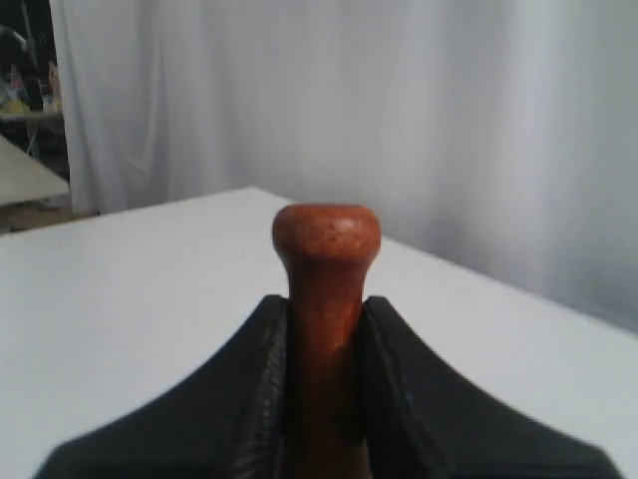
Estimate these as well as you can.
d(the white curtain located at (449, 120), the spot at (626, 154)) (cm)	22.8
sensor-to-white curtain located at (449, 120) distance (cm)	69.9
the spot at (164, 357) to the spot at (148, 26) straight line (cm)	129.0
